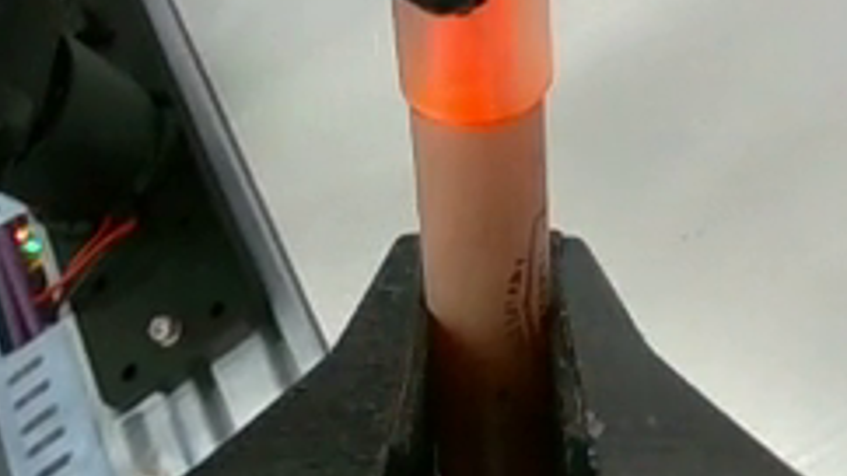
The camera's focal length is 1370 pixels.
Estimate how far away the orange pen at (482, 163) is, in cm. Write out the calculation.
True size ≈ 1.0 cm
Opposite edges: (413, 167), (542, 161)
Size in pixels = √((542 − 413)² + (167 − 161)²) = 129 px
Distance from the camera = focal length × true size ÷ size in pixels = 1370 × 1.0 ÷ 129 = 10.6 cm
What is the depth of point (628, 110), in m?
0.463
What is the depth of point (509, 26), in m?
0.100
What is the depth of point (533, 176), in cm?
11.0
